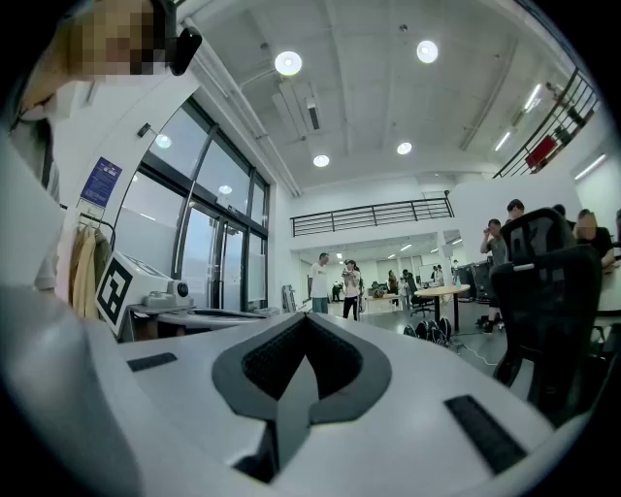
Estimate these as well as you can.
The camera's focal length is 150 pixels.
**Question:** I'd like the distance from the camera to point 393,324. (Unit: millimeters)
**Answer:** 2829 mm.

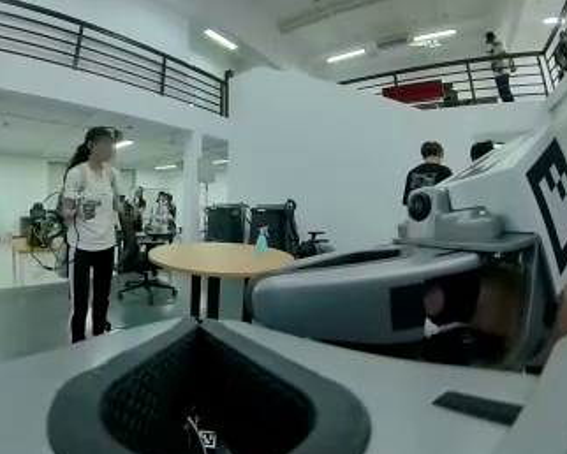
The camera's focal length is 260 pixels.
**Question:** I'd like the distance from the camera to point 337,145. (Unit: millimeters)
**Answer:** 4158 mm.

